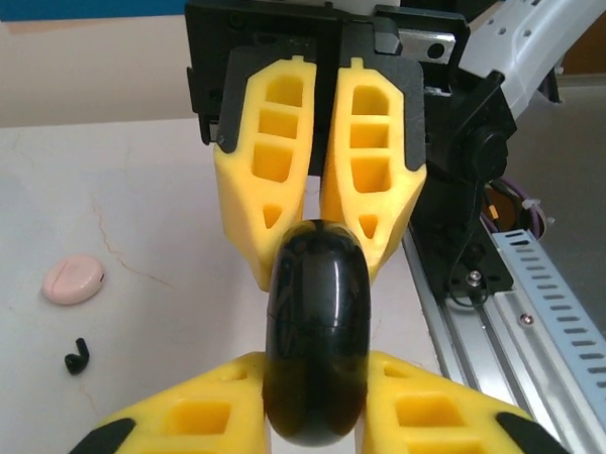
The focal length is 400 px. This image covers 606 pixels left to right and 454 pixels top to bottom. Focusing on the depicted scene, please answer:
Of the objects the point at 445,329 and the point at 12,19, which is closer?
the point at 445,329

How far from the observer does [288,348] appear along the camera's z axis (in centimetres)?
7.0

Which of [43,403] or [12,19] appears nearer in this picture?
[43,403]

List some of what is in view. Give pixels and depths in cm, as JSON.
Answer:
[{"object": "pale pink round disc", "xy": [74, 280], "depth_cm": 34.1}, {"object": "case", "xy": [318, 320], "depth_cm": 6.9}]

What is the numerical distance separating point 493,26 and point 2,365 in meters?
0.46

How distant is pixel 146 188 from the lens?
469 millimetres

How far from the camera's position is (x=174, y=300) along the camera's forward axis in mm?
346

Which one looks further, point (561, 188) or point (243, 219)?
point (561, 188)

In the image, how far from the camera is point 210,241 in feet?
1.31

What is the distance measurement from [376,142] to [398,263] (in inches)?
10.41

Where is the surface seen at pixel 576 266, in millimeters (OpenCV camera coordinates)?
(253, 37, 360)

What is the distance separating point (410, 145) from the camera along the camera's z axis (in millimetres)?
112

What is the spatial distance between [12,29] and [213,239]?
18.25 inches

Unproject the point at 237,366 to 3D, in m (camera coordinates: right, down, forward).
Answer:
(-0.013, 0.029, 0.081)

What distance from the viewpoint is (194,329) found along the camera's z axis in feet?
1.06

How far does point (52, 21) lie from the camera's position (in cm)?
55.8

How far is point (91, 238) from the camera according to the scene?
1.340ft

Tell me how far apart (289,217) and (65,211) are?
42.8 centimetres
